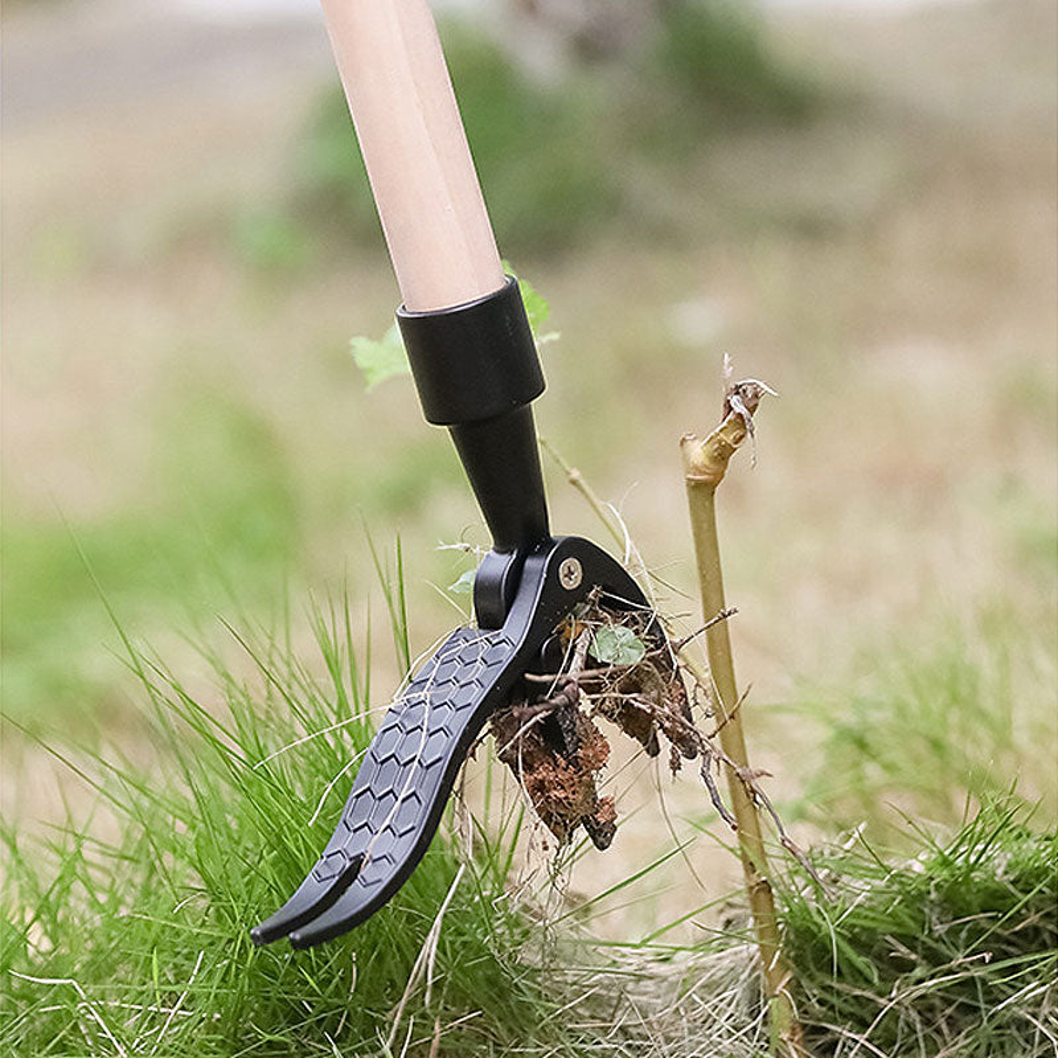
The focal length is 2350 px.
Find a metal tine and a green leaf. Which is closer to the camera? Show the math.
Metal tine: at (307, 902), depth ≈ 55.2 cm
Green leaf: at (533, 307), depth ≈ 66.5 cm
Compare the depths: 55.2 < 66.5
Closer to the camera: metal tine
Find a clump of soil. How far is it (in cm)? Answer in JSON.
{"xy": [574, 712], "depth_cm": 58.4}
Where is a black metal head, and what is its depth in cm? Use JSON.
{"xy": [468, 660], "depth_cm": 58.7}
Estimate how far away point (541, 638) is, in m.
0.584
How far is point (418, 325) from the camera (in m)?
0.583
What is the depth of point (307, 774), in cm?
66.1
